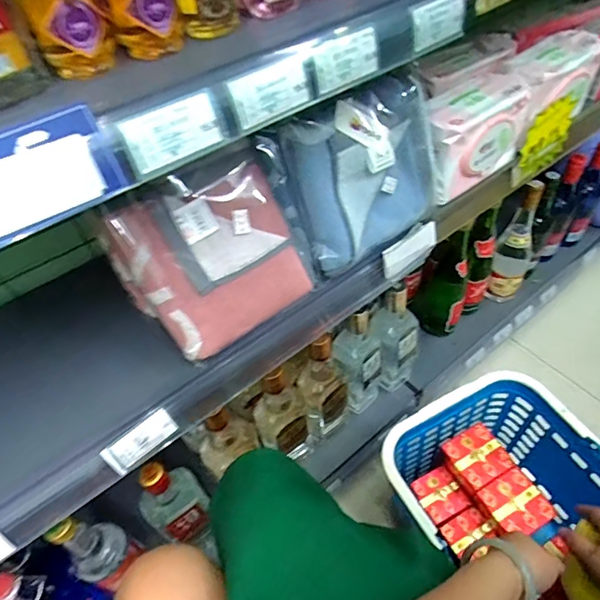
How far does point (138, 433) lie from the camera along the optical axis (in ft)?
1.446

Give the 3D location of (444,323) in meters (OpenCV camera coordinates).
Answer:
(0.290, 0.046, 0.911)

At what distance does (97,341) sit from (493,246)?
0.686 meters

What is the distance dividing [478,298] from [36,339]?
80.3 centimetres

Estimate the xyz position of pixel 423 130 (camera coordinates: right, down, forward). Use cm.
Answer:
(14.2, -19.4, 52.2)

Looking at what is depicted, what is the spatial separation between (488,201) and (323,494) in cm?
45.4

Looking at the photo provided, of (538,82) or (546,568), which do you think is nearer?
(546,568)

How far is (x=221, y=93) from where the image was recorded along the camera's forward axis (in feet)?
0.952

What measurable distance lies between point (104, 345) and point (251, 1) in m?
0.412

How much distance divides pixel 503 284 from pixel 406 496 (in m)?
0.509

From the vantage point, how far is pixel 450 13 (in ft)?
1.266

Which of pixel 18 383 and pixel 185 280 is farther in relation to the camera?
pixel 18 383

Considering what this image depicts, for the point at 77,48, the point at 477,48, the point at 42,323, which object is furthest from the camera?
the point at 477,48

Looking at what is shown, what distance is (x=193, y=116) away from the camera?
28.5 centimetres

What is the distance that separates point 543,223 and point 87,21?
2.897 feet

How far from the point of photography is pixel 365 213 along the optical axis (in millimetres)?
509

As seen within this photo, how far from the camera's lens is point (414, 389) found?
85.2cm

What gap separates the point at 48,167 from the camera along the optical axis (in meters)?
0.251

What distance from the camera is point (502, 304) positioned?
3.168 ft

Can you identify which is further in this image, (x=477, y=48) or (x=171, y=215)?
(x=477, y=48)

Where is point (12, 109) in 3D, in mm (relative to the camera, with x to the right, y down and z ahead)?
(-175, -116, 277)

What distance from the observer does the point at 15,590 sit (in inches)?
19.24

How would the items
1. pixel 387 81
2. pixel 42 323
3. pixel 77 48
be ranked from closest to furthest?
pixel 77 48
pixel 387 81
pixel 42 323
